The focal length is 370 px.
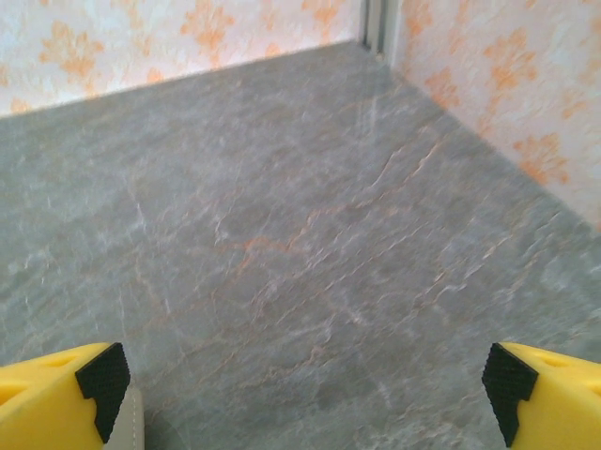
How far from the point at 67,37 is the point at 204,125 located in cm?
17.5

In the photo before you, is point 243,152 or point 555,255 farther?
point 243,152

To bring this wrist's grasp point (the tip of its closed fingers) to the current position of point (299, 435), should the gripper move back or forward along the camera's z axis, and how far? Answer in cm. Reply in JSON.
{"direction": "forward", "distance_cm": 6.9}

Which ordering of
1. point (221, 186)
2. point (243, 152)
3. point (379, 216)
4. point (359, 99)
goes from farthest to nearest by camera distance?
1. point (359, 99)
2. point (243, 152)
3. point (221, 186)
4. point (379, 216)

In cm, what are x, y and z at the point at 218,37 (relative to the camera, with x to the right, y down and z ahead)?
(-9.8, -21.1, 41.5)

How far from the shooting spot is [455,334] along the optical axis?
0.624ft

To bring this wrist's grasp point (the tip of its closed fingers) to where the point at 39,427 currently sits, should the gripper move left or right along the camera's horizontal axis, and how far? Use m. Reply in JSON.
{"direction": "left", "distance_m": 0.048}

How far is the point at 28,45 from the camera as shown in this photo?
1.162 feet

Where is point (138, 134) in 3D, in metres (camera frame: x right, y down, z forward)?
(-0.150, -0.079, 0.330)

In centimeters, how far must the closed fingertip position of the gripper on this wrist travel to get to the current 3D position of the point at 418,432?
10.2

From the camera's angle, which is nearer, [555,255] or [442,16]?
[555,255]

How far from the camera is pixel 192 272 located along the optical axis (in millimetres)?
224

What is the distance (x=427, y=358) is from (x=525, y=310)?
0.06 m

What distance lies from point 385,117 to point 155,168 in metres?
0.20

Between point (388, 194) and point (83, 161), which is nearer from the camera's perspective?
point (388, 194)

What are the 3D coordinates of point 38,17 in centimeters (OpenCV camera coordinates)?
(-25.1, -19.4, 34.4)

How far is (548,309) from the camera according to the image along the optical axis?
19.7 cm

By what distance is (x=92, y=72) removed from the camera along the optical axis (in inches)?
15.28

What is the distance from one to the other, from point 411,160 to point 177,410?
229mm

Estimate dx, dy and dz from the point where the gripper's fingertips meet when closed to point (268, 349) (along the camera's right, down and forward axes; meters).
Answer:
(-0.019, 0.031, 0.096)

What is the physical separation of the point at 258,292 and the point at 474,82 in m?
0.30

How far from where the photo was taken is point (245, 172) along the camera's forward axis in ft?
0.94

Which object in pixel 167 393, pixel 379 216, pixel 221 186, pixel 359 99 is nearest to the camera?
pixel 167 393

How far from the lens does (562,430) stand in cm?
6.7

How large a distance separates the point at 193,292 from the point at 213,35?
12.73 inches

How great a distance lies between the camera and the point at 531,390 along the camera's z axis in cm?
7.6

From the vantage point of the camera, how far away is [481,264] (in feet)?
0.72
